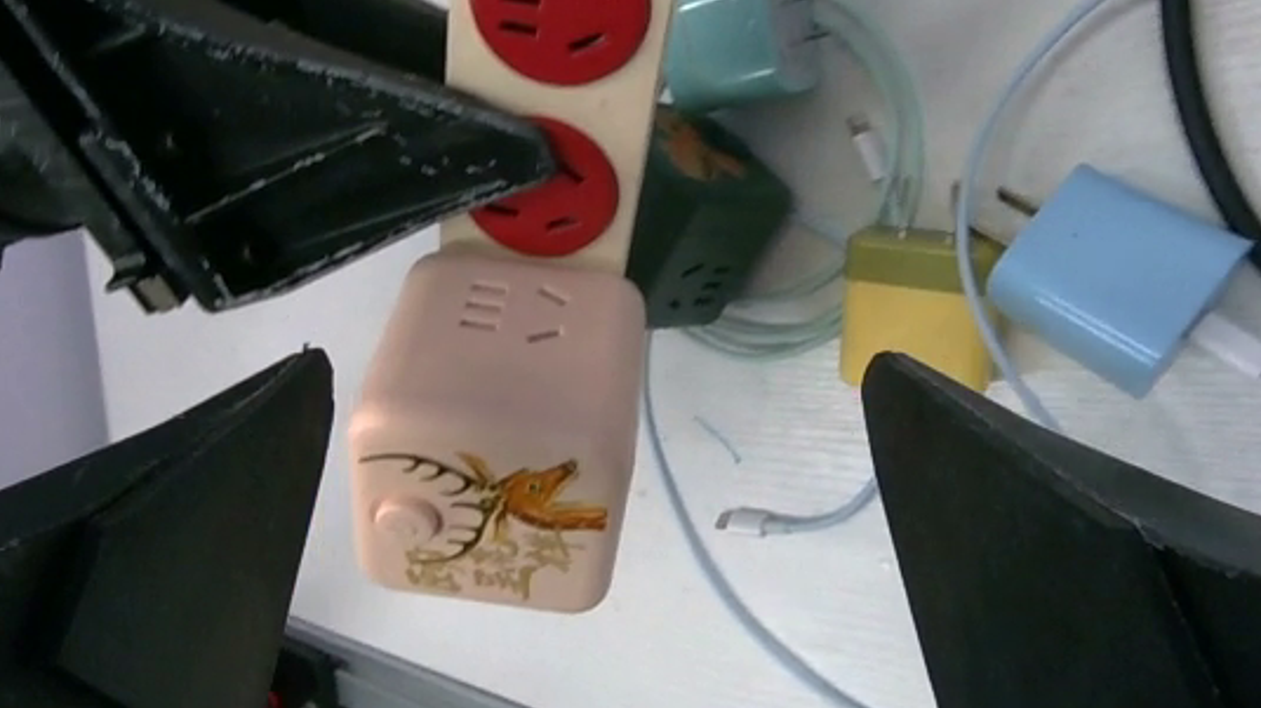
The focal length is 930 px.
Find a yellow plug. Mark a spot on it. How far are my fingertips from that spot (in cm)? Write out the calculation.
Where the fingertips would meet: pixel (598, 366), depth ≈ 14.9 cm
Yellow plug: pixel (904, 292), depth ≈ 25.4 cm
Forward = object depth − fingertip depth = 25.4 − 14.9 = 10.5 cm
Right of the fingertips ≈ 8.3 cm
Down from the fingertips ≈ -0.7 cm
Total distance = √(forward² + right² + down²) = √(10.5² + 8.3² + (-0.7)²) = 13.4 cm
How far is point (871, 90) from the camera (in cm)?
28.8
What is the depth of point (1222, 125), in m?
0.226
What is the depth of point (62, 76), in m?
0.178
